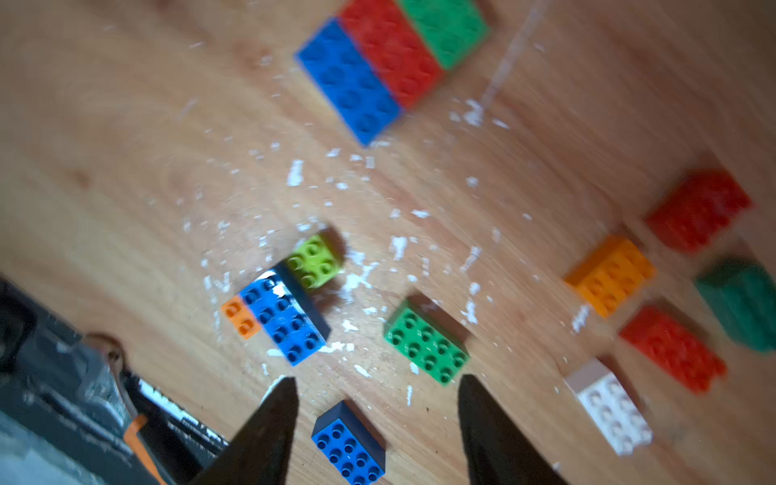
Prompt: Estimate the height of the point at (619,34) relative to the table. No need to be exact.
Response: It's 0 inches up.

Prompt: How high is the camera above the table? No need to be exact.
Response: It's 8 inches up.

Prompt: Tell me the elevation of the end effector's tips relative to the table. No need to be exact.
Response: The drop is 5 inches.

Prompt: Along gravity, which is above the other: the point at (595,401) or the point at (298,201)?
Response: It's the point at (595,401).

